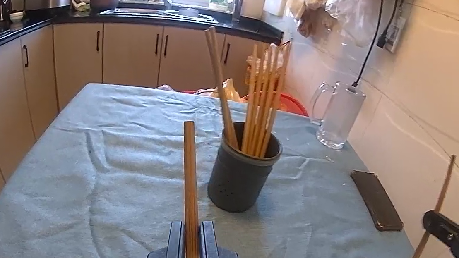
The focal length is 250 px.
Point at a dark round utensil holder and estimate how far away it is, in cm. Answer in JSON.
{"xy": [243, 173], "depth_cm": 30.6}
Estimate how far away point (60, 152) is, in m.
0.383
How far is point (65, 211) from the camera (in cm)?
29.8
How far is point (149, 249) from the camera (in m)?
0.283
